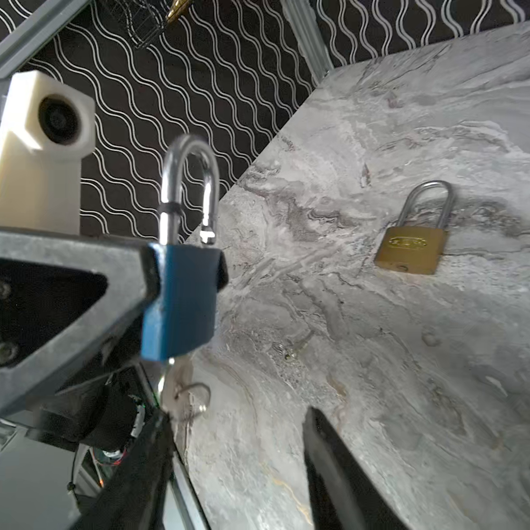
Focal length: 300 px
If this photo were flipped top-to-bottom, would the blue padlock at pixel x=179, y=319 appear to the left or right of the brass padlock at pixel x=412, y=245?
left
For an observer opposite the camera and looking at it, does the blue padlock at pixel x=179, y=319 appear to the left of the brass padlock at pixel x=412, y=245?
no
